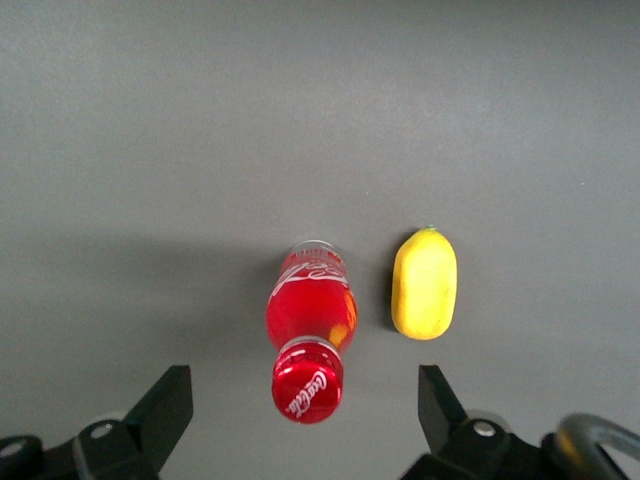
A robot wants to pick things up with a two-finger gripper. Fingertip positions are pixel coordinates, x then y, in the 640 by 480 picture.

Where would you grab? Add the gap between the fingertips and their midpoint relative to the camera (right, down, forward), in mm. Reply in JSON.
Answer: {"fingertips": [[378, 278], [458, 280]], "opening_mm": 64, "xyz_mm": [74, 31, 306]}

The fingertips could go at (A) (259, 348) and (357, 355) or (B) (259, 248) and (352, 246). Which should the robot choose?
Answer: A

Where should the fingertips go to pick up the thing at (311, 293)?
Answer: [[252, 339], [365, 342]]

